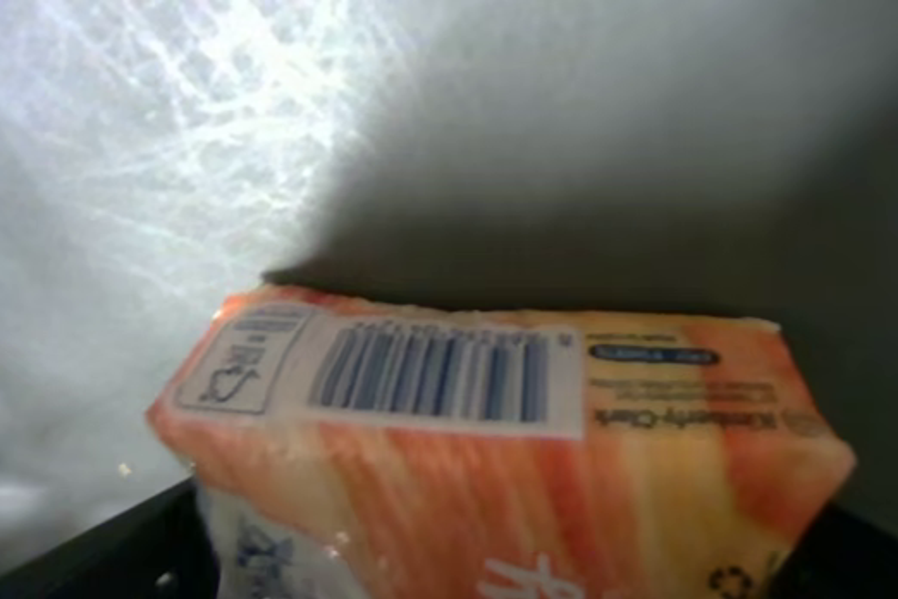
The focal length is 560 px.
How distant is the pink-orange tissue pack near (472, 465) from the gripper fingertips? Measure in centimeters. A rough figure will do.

4 cm.

